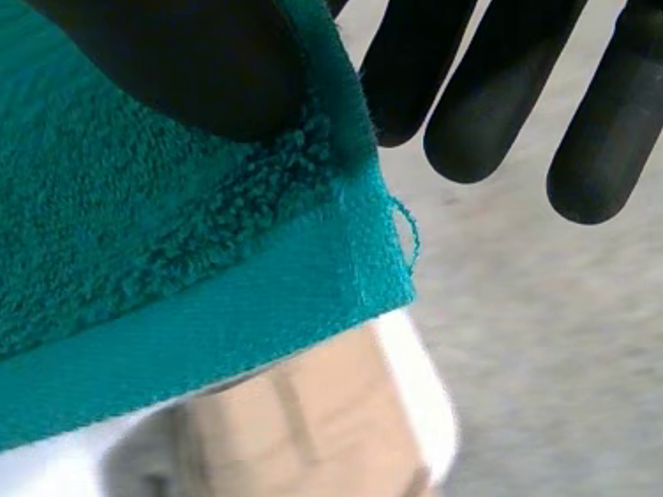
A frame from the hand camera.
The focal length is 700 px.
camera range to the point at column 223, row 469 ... 35.2 centimeters
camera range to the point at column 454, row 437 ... 75.4 centimeters
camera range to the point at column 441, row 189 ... 70.3 centimeters
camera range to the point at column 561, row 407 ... 71.9 centimeters
